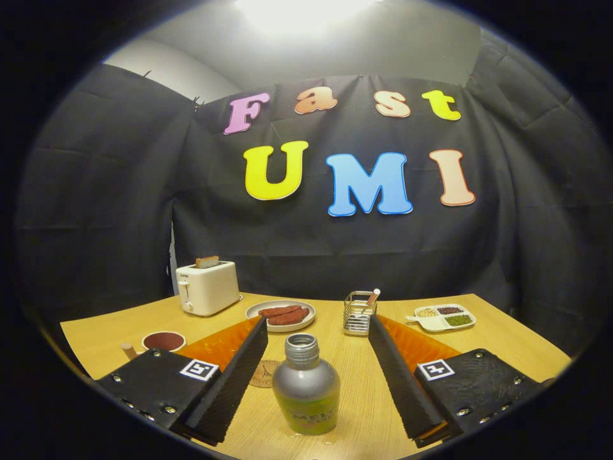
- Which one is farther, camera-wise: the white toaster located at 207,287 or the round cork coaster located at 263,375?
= white toaster
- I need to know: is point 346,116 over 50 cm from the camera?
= Yes.
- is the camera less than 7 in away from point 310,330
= No.
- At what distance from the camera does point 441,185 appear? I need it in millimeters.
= 682
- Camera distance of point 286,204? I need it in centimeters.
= 85.3
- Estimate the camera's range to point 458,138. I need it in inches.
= 26.1
